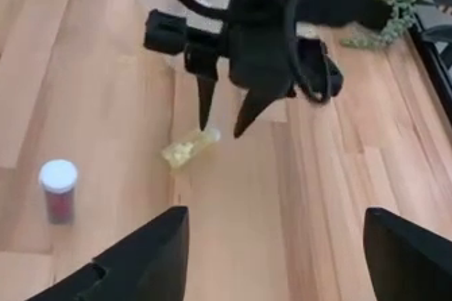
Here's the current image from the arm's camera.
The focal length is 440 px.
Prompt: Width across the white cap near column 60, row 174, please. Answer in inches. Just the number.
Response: 1.1

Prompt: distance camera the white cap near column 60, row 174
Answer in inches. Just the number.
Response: 12.9

